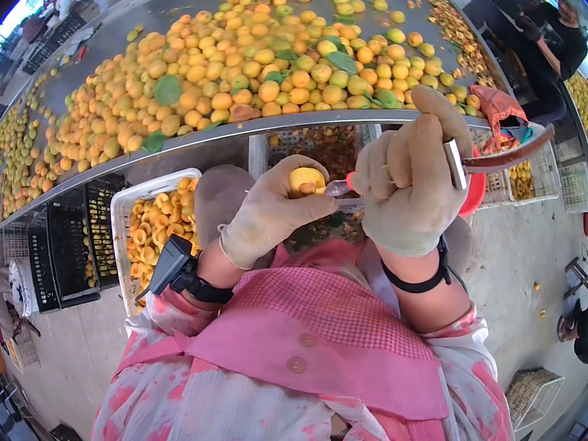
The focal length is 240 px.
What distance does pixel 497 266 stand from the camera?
0.820m

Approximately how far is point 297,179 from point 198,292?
0.171m

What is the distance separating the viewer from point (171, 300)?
10.06 inches

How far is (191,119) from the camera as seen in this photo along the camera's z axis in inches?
17.51

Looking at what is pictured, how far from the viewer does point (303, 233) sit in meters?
0.835

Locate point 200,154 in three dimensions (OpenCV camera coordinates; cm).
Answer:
(-35.0, -25.0, 82.5)

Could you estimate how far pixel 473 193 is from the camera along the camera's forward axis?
2.029 ft

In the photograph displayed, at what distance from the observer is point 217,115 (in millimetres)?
438

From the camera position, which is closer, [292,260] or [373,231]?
[373,231]

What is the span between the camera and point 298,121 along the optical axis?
414 millimetres

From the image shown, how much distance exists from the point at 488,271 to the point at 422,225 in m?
1.097

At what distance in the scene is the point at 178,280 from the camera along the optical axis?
0.759ft

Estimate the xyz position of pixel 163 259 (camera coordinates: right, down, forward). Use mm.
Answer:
(-139, 40, 225)

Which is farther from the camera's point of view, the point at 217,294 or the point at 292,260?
the point at 292,260

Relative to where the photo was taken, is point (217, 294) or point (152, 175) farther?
point (152, 175)

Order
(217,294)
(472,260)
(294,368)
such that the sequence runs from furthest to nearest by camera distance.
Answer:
(472,260), (217,294), (294,368)

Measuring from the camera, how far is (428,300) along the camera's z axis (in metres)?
0.229

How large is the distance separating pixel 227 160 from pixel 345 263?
57.8cm

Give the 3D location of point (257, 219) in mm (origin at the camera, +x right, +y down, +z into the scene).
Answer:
(-36, -2, 236)

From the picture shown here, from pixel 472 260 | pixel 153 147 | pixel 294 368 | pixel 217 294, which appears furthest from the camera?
pixel 472 260

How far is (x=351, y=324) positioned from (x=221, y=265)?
15.7 cm

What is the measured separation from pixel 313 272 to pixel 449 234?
0.245 meters

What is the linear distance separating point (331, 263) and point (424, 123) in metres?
0.371
